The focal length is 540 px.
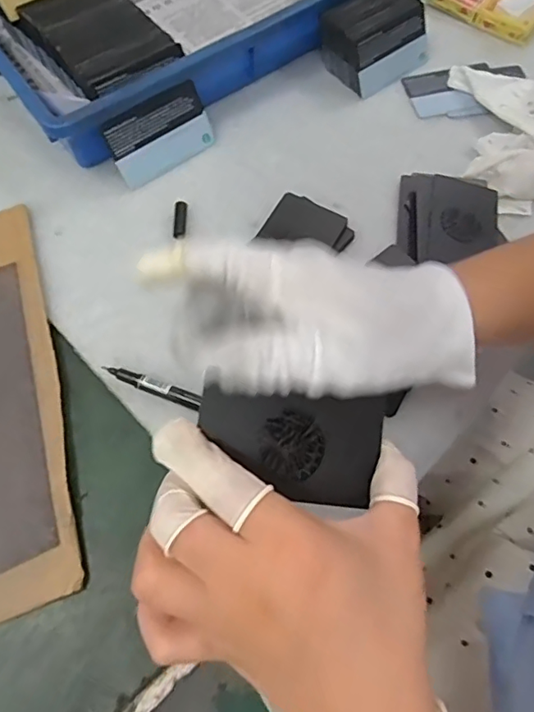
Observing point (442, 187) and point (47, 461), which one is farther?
point (442, 187)

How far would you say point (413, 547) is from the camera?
229mm

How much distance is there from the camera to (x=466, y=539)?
454 millimetres

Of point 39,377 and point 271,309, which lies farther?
point 39,377

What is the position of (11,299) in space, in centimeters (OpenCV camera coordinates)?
(-18.1, -4.2, 38.0)

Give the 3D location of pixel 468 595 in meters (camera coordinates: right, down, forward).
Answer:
(0.140, 0.162, 0.397)

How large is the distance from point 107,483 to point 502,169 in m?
0.375

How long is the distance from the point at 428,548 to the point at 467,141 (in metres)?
0.338

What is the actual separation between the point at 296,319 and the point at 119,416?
18.8 cm

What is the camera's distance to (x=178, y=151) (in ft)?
1.404

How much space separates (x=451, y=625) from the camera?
1.289ft

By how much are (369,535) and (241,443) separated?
64 mm

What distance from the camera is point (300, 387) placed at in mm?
225

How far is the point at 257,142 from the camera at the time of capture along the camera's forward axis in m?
0.443

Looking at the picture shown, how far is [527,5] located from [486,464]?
45.2cm

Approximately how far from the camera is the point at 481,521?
45.4cm

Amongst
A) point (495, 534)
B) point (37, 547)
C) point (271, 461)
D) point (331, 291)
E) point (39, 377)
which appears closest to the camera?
point (331, 291)

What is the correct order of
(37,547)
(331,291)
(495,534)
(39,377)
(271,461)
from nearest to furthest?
1. (331,291)
2. (271,461)
3. (37,547)
4. (39,377)
5. (495,534)

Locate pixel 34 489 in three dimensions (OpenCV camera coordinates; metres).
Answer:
(-0.139, 0.077, 0.336)

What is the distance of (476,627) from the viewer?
38.5 cm

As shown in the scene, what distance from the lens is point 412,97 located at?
18.23 inches

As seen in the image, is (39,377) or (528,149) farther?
(528,149)

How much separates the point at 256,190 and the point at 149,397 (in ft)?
0.607
